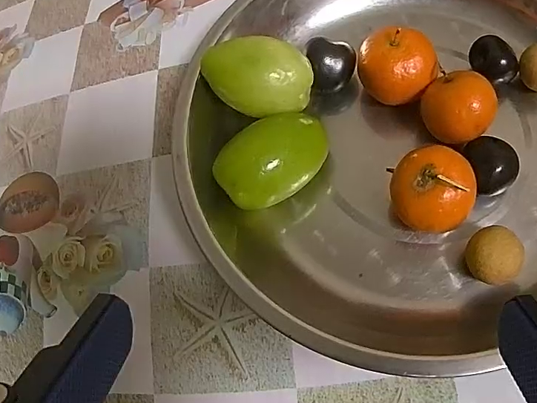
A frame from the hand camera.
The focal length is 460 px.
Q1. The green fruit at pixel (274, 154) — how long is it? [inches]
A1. 2.0 inches

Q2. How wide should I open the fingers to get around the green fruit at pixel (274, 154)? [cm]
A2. 3.6 centimetres

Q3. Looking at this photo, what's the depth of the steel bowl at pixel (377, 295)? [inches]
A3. 7.4 inches

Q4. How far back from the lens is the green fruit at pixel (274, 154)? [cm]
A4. 19.2 centimetres

